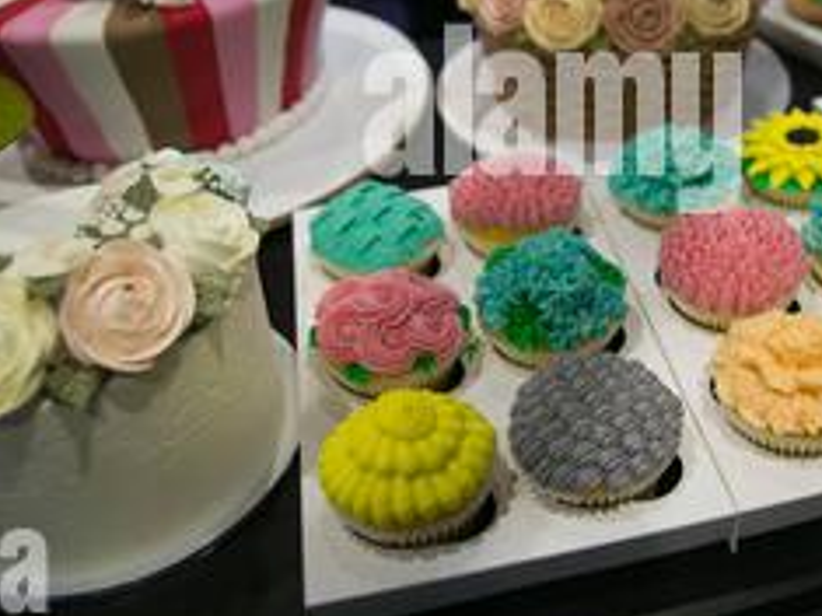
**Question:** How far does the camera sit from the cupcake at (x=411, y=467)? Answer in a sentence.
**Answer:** Judging by eye, the cupcake at (x=411, y=467) is 56.8 centimeters from the camera.

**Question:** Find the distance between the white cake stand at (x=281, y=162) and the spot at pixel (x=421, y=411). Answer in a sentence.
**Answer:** From the white cake stand at (x=281, y=162) to the spot at pixel (x=421, y=411) it is 26.4 centimeters.

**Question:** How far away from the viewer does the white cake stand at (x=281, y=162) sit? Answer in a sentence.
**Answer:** From where the picture was taken, the white cake stand at (x=281, y=162) is about 80.9 centimeters away.

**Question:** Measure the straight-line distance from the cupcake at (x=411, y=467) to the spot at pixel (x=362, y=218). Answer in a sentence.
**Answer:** The actual distance between the cupcake at (x=411, y=467) and the spot at pixel (x=362, y=218) is close to 18.4 centimeters.

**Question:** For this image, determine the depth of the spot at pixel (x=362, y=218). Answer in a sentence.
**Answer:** Seen from the camera, the spot at pixel (x=362, y=218) lies at a depth of 71.9 centimeters.

